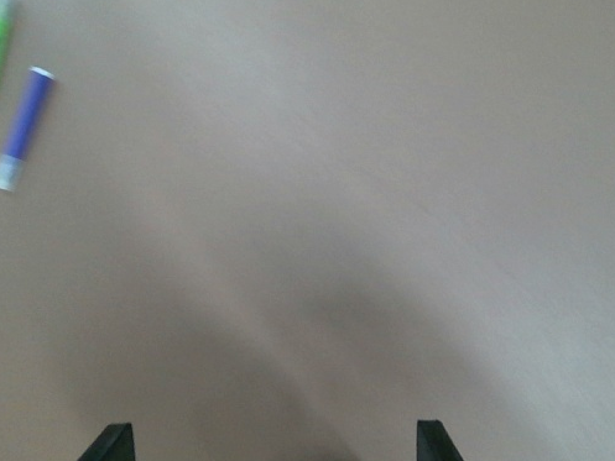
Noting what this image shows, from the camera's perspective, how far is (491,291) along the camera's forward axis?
1.072 ft

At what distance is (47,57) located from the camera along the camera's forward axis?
52.2cm

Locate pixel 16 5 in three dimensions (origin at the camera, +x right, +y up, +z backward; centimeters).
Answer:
(-33.2, 25.7, -55.6)

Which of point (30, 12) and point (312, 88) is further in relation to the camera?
point (30, 12)

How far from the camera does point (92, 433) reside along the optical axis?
0.404m

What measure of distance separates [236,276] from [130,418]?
152 mm

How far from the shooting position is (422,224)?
0.352 metres

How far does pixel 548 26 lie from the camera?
1.162 ft

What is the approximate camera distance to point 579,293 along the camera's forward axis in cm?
30.9

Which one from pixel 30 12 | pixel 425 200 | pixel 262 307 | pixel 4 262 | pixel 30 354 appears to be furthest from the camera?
pixel 30 12

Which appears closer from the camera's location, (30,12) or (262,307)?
(262,307)

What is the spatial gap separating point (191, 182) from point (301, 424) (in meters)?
0.225

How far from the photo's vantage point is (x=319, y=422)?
344mm

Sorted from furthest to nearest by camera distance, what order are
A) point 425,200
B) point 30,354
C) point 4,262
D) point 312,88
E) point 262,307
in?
point 4,262 → point 30,354 → point 312,88 → point 262,307 → point 425,200

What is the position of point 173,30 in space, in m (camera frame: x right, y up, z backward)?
(-0.129, 0.193, -0.471)

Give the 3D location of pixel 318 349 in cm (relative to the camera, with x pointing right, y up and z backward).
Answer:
(0.8, -9.0, -35.7)

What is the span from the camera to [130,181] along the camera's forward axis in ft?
1.472

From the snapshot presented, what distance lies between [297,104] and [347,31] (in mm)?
73

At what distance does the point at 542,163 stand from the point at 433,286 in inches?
4.47

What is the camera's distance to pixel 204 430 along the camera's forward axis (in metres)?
0.372

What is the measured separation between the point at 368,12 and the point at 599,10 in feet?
0.557

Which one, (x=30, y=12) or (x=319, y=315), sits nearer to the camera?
(x=319, y=315)

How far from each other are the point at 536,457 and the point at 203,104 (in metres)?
0.382
